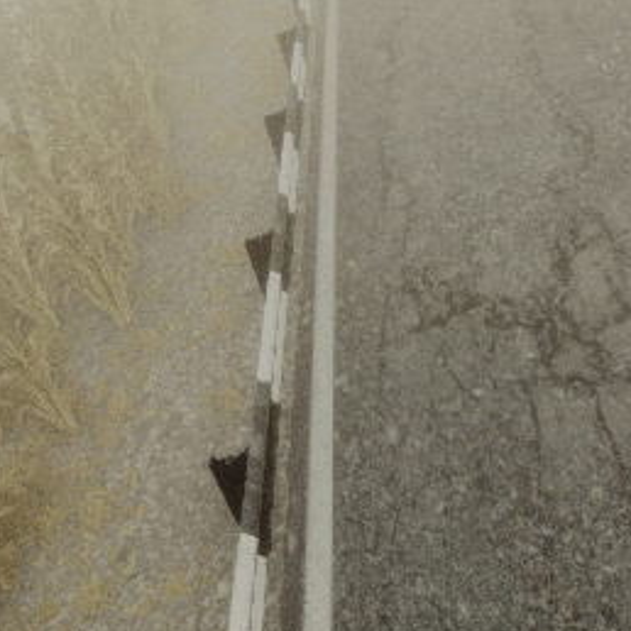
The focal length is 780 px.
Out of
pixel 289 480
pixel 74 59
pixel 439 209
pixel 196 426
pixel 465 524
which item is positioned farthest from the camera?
pixel 74 59

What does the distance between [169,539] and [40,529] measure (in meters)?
1.06

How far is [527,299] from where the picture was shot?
6169mm

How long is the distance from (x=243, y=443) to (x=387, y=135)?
383cm

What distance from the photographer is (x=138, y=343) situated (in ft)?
23.1

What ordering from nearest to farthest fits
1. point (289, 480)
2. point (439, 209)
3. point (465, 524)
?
1. point (465, 524)
2. point (289, 480)
3. point (439, 209)

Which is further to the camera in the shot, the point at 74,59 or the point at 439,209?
the point at 74,59

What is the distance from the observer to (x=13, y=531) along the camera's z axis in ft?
19.6

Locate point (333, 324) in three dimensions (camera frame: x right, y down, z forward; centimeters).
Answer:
(12, 2, 656)

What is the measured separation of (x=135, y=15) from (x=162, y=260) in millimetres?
6043

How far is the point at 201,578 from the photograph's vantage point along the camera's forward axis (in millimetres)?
5452

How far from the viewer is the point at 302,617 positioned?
16.4 feet

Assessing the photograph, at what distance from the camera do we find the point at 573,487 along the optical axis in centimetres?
507

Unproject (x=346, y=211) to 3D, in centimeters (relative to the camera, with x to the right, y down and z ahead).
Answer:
(27, -104, 757)

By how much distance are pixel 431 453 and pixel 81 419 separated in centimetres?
294

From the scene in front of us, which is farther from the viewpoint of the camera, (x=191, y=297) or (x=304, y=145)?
(x=304, y=145)

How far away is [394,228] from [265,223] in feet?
4.89

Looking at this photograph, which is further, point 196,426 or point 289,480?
point 196,426

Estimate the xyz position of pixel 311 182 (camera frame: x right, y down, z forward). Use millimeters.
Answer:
(-60, -1438, 8204)

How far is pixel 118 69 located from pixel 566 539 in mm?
6589

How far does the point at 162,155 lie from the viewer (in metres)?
9.58

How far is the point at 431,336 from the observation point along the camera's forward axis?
617 centimetres

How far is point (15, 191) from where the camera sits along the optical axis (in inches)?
366
